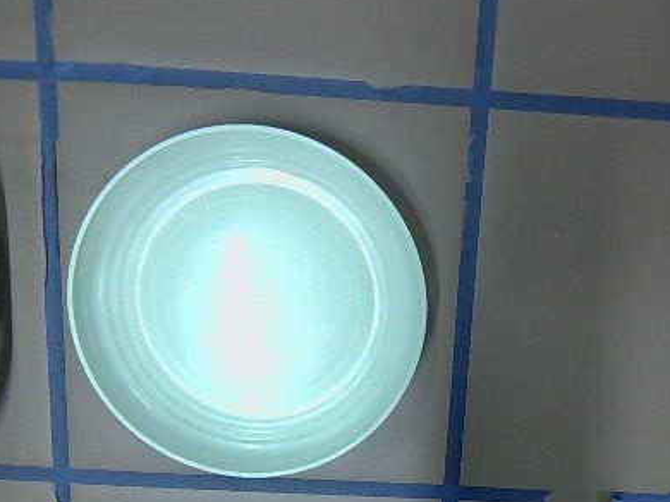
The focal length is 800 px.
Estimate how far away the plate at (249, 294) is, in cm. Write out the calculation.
True span: about 19.8 cm
Edge pixels: (67, 300), (425, 300)
Span in the image = 425 - 67 = 358 px
Distance = focal length * true span / span in the image = 800 * 19.8 / 358 = 44.2 cm
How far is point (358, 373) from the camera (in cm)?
47.1
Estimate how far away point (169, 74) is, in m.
0.439
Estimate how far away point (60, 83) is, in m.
0.438
